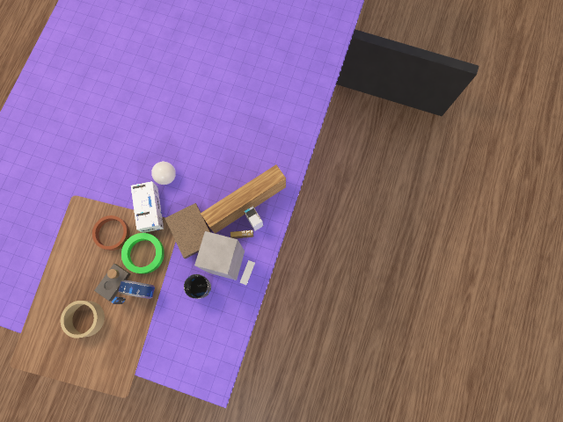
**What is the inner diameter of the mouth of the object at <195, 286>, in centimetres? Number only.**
5.9

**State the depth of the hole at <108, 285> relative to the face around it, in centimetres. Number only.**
0.6

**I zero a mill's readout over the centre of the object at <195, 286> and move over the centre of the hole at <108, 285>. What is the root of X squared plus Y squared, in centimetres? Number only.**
23.8

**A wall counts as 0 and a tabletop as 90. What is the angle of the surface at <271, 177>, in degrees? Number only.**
90

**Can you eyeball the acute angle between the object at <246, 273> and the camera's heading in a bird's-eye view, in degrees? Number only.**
20

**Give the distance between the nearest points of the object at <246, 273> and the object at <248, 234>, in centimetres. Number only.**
6.2

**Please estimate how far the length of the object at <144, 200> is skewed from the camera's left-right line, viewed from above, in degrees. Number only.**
78

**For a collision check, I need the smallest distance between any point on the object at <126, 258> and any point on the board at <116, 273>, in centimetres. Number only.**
0.9

